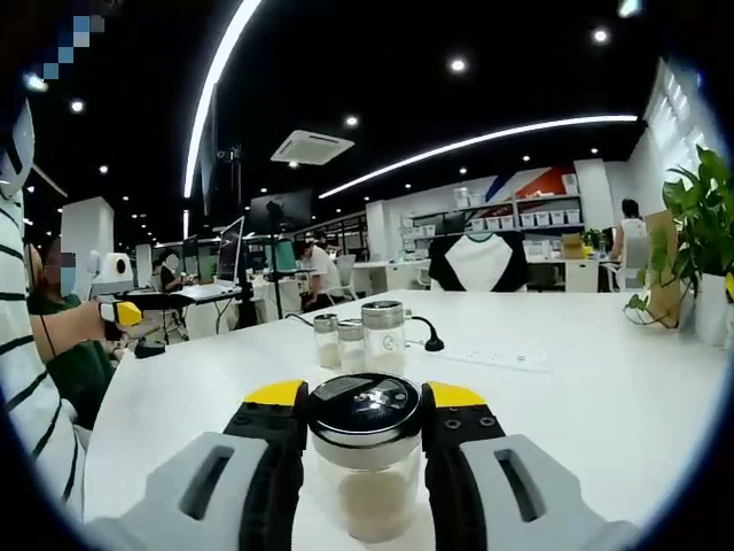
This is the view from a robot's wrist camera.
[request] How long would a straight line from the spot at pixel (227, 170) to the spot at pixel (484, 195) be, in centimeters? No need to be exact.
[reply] 529 cm
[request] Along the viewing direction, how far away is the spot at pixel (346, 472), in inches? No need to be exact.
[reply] 3 in
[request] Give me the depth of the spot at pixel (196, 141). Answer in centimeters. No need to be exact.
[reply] 204 cm
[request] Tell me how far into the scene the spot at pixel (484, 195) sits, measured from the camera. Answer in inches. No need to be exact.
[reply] 188 in
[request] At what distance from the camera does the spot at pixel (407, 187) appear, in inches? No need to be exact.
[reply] 216 in
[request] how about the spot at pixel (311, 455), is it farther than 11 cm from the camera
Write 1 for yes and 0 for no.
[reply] 1
